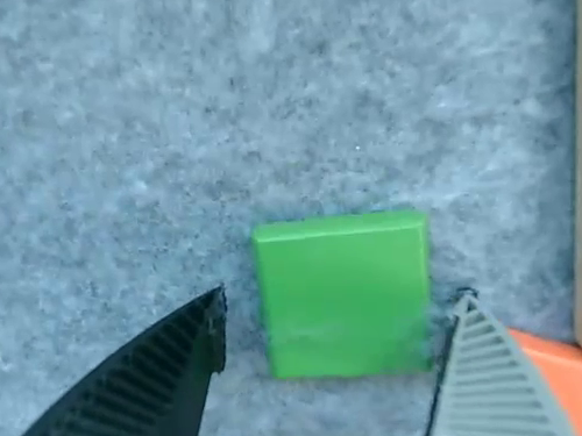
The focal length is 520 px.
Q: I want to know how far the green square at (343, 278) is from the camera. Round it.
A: 0.11 m.
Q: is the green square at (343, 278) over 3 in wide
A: No.
